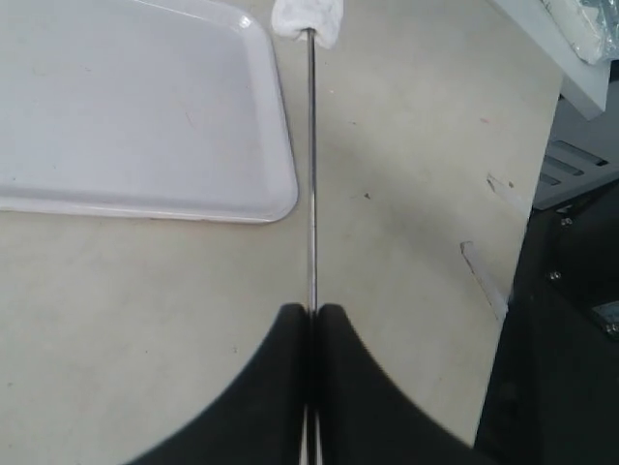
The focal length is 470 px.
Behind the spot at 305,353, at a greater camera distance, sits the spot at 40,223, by fifteen centimetres.
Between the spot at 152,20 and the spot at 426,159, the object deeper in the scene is the spot at 426,159.
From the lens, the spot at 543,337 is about thirty-eight centimetres away.
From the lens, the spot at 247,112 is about thirty-five centimetres away.
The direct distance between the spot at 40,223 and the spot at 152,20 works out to seventeen centimetres.
